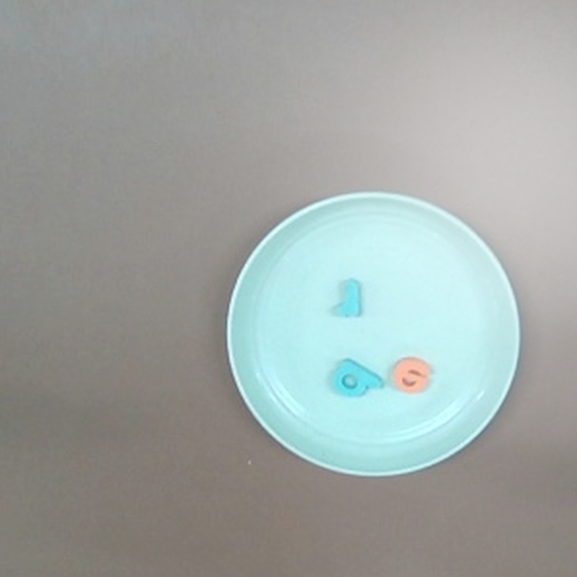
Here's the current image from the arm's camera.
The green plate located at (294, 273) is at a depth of 51.6 cm.
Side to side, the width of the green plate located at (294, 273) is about 19.9 cm.
